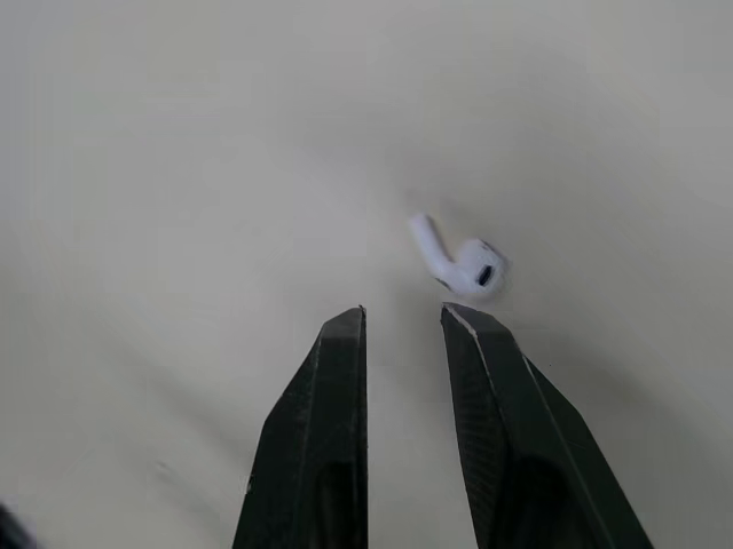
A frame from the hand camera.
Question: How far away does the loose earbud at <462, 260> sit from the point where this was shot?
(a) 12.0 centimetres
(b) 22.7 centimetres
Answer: (a) 12.0 centimetres

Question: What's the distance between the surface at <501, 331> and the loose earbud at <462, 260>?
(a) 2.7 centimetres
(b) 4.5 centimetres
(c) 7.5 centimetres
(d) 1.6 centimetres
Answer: (b) 4.5 centimetres

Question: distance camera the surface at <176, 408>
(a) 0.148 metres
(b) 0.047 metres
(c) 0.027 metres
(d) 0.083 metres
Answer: (a) 0.148 metres

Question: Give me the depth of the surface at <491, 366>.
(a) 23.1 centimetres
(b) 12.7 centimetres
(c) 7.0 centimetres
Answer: (c) 7.0 centimetres

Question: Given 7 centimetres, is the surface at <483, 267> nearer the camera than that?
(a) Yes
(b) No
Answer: (b) No

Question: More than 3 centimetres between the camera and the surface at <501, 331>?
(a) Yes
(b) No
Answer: (a) Yes

